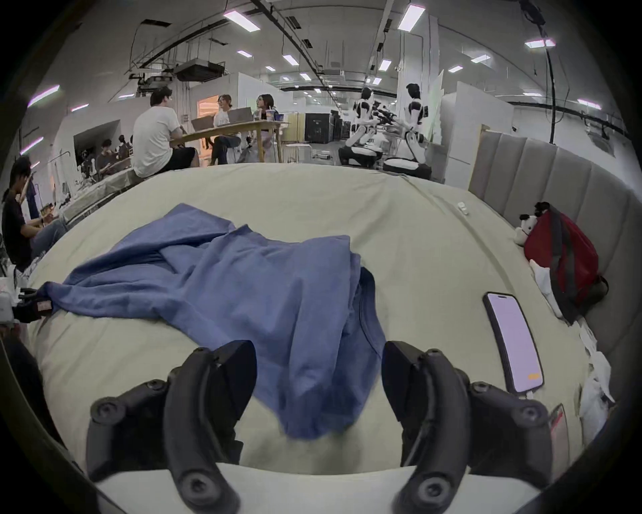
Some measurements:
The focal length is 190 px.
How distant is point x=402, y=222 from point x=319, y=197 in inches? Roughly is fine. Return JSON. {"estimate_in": 8}
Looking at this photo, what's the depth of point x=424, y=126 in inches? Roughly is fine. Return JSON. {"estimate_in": 83}
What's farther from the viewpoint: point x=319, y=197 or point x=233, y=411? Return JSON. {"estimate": "point x=319, y=197"}
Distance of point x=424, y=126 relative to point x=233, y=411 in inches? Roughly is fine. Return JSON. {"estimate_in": 128}
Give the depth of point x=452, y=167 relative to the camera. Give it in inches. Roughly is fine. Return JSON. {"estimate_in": 85}
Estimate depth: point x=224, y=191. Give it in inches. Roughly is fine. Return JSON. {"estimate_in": 20}
